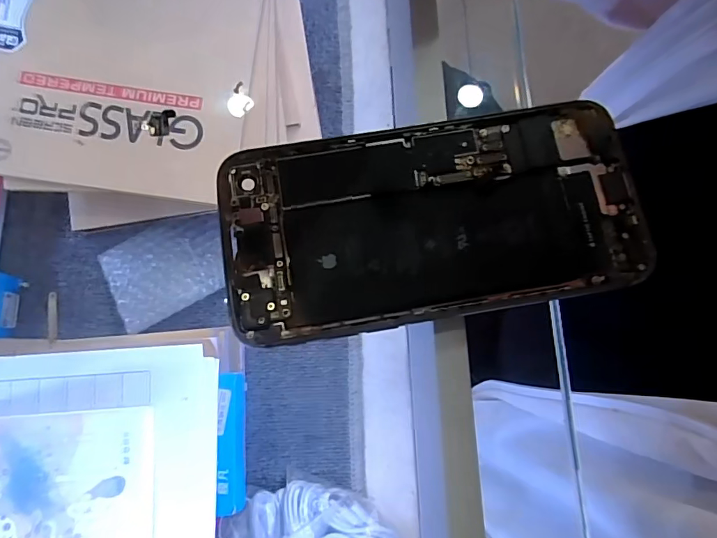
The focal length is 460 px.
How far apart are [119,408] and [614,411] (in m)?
0.239

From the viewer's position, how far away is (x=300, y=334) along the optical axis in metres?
0.145

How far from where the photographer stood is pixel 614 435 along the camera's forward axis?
0.189 m

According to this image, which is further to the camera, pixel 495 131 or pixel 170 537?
pixel 170 537

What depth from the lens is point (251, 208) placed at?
6.15 inches

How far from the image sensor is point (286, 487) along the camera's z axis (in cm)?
38.1

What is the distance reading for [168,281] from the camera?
420 mm

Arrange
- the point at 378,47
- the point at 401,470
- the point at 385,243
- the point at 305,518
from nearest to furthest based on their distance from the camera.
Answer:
1. the point at 385,243
2. the point at 305,518
3. the point at 401,470
4. the point at 378,47

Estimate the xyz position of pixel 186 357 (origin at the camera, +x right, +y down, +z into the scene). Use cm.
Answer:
(-9.4, 4.8, 25.1)

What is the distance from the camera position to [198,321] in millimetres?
426

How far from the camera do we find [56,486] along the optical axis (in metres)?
0.232

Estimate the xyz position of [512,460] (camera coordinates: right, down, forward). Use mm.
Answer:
(85, 106, 254)

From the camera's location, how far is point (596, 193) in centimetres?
15.6

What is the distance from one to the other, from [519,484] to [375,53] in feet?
1.394

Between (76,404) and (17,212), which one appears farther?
(17,212)

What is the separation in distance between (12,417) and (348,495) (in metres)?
0.245

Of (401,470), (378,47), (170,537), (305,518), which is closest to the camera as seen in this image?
(170,537)

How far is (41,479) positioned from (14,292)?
263 mm

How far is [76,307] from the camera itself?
430 mm

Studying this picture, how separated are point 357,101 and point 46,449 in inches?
15.41

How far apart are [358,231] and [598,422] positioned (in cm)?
13.6

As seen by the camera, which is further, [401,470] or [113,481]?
[401,470]

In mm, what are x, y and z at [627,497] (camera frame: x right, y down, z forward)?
(99, 84, 169)
